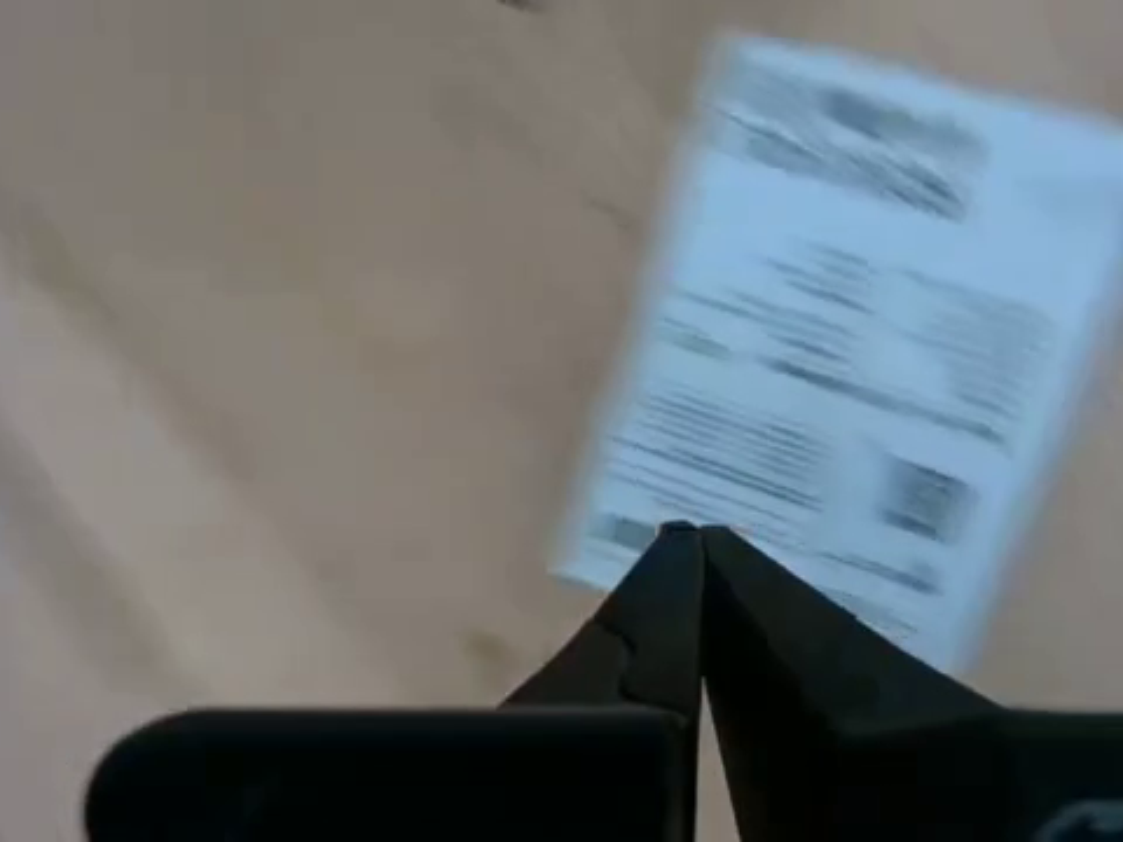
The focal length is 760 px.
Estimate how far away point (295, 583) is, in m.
0.20
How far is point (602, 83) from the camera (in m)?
0.17
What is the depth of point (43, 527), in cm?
21.3
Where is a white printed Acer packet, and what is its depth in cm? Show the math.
Pixel: (911, 223)
Endpoints: (647, 289), (1069, 420)
Span in pixels = sqrt((1069 - 647)**2 + (420 - 289)**2) = 442 px
Real span ~ 9.3 cm
Depth = focal length * real span / span in pixels = 760 * 9.3 / 442 = 16.0 cm
